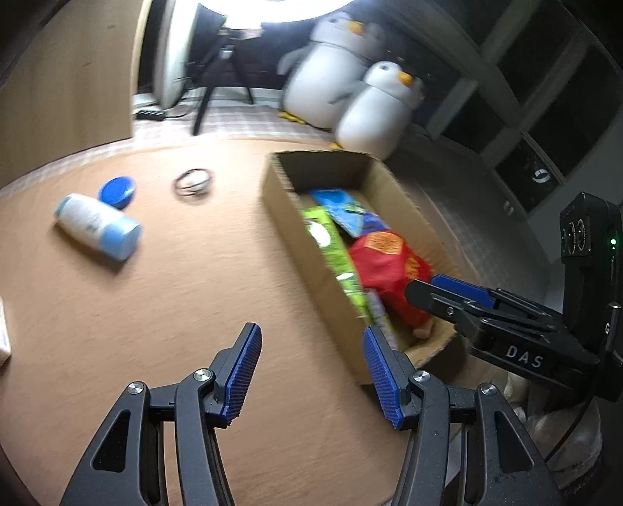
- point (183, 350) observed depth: 174 mm.
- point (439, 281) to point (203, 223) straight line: 243 mm.
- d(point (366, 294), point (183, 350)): 177 mm.
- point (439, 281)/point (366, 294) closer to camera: Point (439, 281).
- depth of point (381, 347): 97 mm.
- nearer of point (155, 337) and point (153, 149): Point (155, 337).
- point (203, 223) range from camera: 242 mm.
